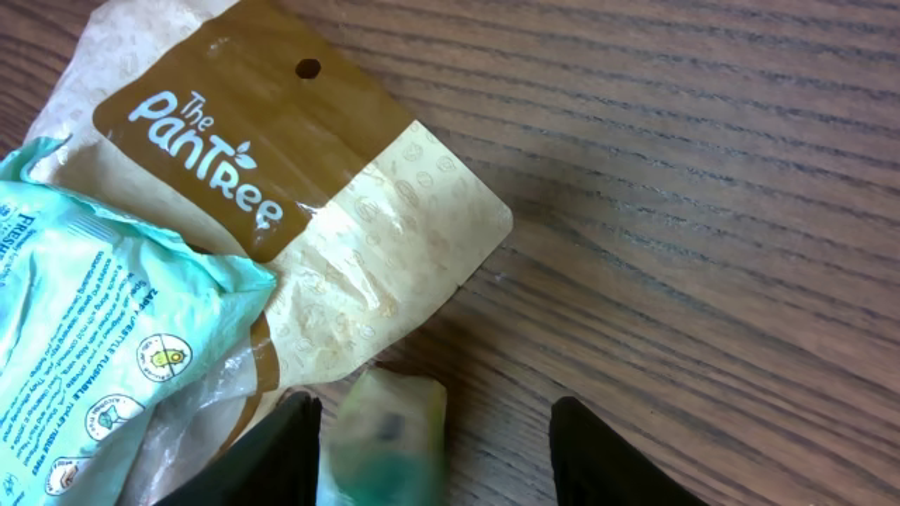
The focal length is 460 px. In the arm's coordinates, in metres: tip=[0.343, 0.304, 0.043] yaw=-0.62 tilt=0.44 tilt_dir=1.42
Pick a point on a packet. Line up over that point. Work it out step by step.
Packet: at (127, 311)
Spot straight below the gripper: (479, 355)
Offset right in the picture: about -0.080 m
Offset up in the picture: about 0.019 m
Picture right, in the arm's axes = (cos(yaw), sin(yaw)) = (cos(-0.62), sin(-0.62)) = (0.814, -0.581)
Picture up, in the arm's axes = (-sin(yaw), cos(yaw)) = (0.581, 0.814)
Move = offset right * picture right + offset up * picture up = -0.080 * (0.814, -0.581) + 0.019 * (0.581, 0.814) = (-0.054, 0.062) m
Goal = tip + move = (0.343, 0.304) + (-0.054, 0.062) = (0.289, 0.366) m
Length of the move = sqrt((-0.054)^2 + 0.062^2) = 0.082 m
Lined up before the move (within 0.02 m)? 0.082 >= 0.02, so no
